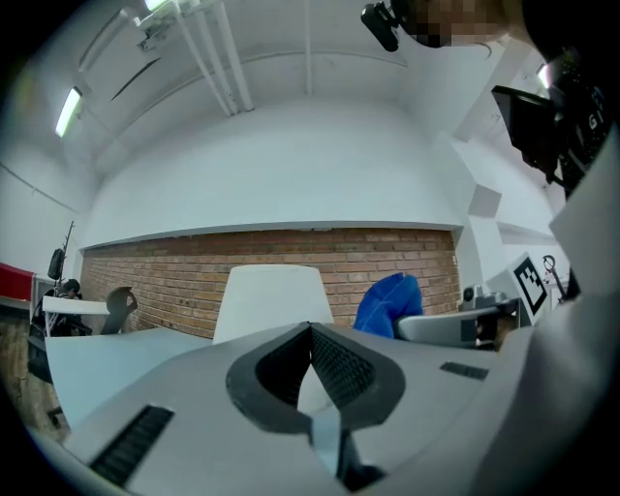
Operator: depth from camera for the point at (249,258)
Robot: 0.854 m
Operator: If I'm looking through this camera, how far away is the point at (212,173)?
Robot: 0.893 m
Operator: From where this photo was taken, how far away is the point at (348,257)?
Robot: 0.834 m
Operator: For this image, determine the depth of the point at (417,224).
Robot: 0.755 m
Operator: Does the point at (389,177) lie beyond 0.5 m of the camera? Reply YES or NO.
Robot: YES
Operator: please estimate depth for the point at (254,241)
Robot: 0.879 m
Operator: Checking: how far is the point at (249,258) from the point at (389,177)?
Robot: 1.026 m
Operator: Tell me how far into the scene the point at (435,166) sits, measured from the camera.
Robot: 0.858 m
